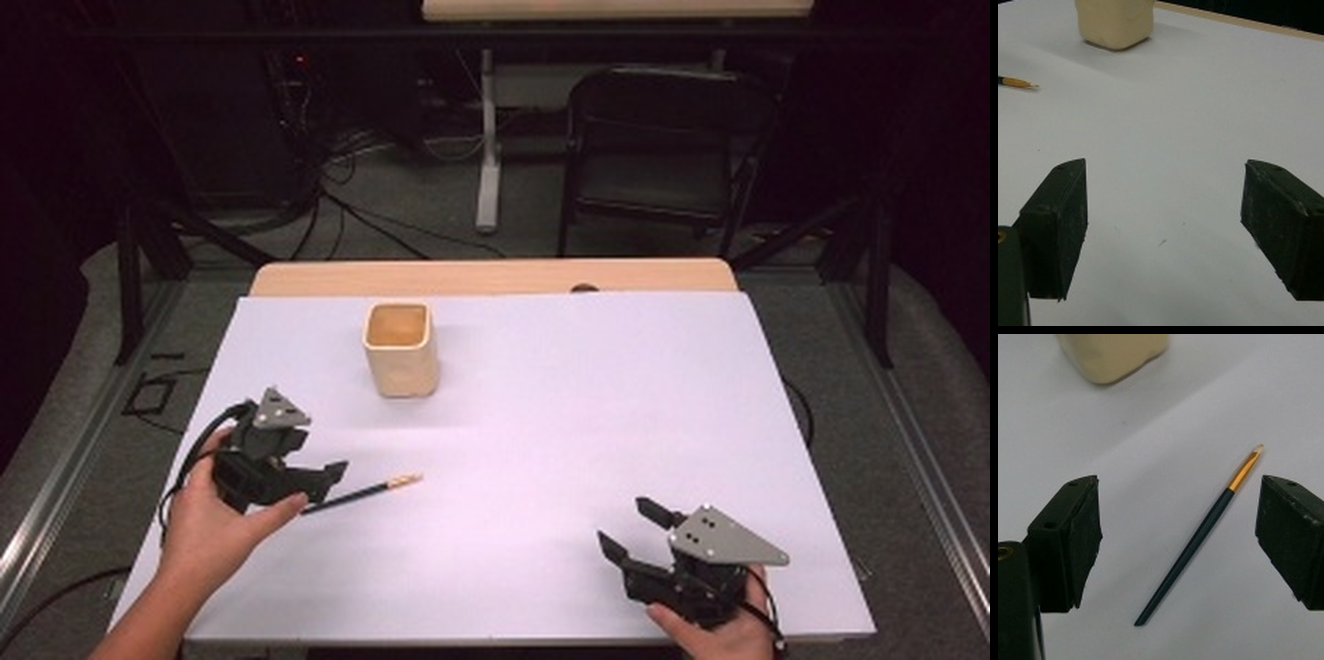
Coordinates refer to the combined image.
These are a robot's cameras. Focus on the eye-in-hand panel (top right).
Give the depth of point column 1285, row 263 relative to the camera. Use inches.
Looks like 3.2 inches.

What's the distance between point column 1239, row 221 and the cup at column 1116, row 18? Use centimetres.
approx 27.5 centimetres

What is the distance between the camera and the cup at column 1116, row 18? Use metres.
Roughly 0.348 metres.

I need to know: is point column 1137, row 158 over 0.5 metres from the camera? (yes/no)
No

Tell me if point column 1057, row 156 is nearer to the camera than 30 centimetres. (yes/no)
Yes

